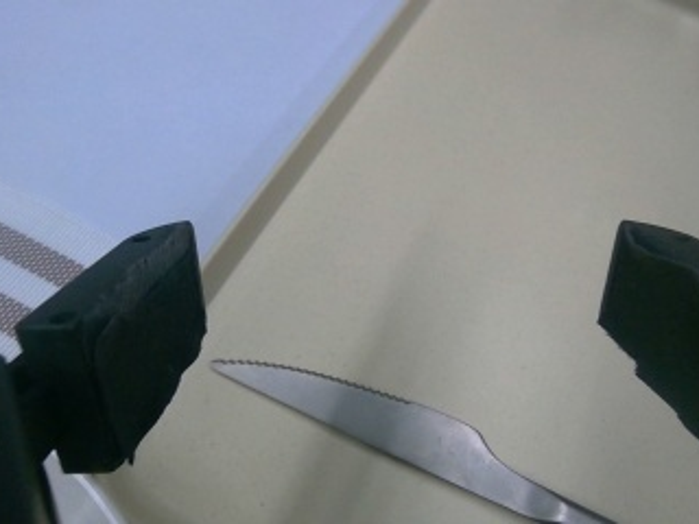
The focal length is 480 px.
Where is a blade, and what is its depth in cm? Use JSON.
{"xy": [389, 422], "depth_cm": 16.9}
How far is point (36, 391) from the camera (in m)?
0.062
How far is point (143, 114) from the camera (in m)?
0.221
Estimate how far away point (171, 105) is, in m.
0.225
